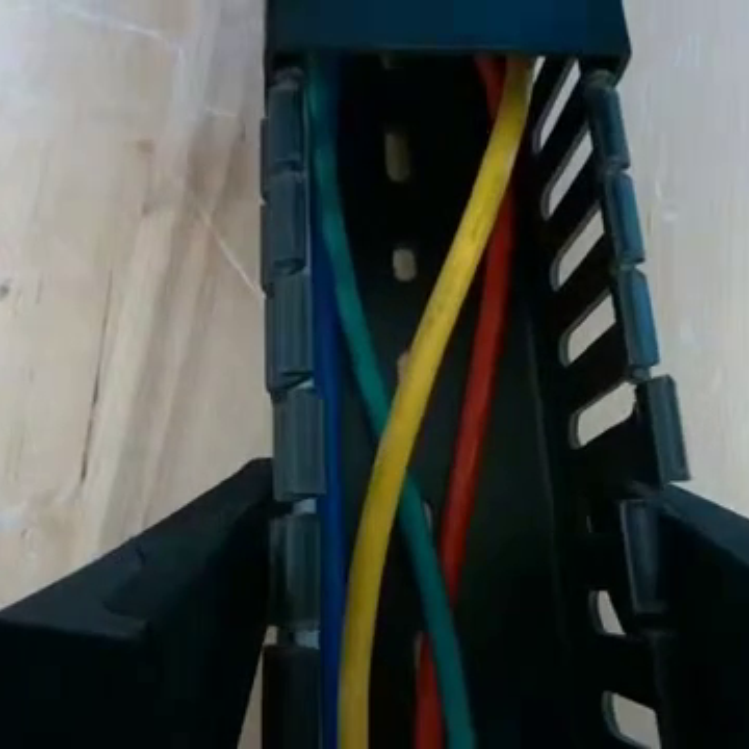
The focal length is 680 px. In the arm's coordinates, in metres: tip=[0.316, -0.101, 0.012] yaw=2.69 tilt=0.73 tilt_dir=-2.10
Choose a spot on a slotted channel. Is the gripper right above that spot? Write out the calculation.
Slotted channel: at (629, 336)
Where the gripper would land: (422, 498)
Error right in the image ≈ 0.023 m
Error up in the image ≈ 0.014 m
Image right, in the arm's axes = (cos(yaw), sin(yaw)) = (cos(2.69), sin(2.69)) = (-0.900, 0.436)
Image up, in the arm's axes = (-sin(yaw), cos(yaw)) = (-0.436, -0.900)
Move = error right * image right + error up * image up = 0.023 * (-0.900, 0.436) + 0.014 * (-0.436, -0.900) = (-0.027, -0.003) m
Target = tip + move = (0.316, -0.101) + (-0.027, -0.003) = (0.289, -0.104) m
Length of the move = sqrt((-0.027)^2 + (-0.003)^2) = 0.027 m
Lined up (within 0.02 m)? 0.027 >= 0.02, so no
